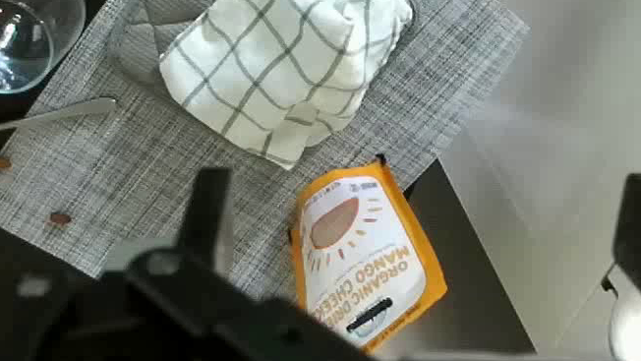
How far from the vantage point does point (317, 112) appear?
0.55m

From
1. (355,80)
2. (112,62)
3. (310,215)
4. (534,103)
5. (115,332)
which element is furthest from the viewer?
(534,103)

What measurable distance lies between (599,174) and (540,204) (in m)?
0.09

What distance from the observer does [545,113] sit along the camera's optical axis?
732 millimetres

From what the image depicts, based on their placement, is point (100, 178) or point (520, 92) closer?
point (100, 178)

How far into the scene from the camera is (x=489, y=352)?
752mm

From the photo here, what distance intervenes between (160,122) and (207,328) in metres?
0.55

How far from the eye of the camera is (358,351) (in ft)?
0.30

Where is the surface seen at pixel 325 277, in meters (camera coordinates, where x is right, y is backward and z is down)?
(0.004, -0.616, 0.081)

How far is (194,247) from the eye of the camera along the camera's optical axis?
12.6 cm

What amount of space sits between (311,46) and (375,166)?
0.19 m

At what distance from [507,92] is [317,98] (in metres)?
0.35

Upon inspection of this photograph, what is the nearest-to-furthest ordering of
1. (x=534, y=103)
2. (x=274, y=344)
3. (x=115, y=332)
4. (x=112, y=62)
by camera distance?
(x=274, y=344) < (x=115, y=332) < (x=112, y=62) < (x=534, y=103)

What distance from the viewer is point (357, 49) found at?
0.50 m

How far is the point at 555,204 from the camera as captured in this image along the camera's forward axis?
0.70 m

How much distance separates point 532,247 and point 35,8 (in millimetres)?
506

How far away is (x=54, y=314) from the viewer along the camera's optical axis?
101 millimetres

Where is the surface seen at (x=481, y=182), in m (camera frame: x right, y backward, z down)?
(0.182, -0.836, 0.001)

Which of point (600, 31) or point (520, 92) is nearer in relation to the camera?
point (600, 31)

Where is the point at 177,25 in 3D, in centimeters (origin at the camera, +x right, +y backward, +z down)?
(-11.5, -56.4, -12.5)

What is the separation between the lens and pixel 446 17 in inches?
23.82

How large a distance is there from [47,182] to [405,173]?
1.089 feet
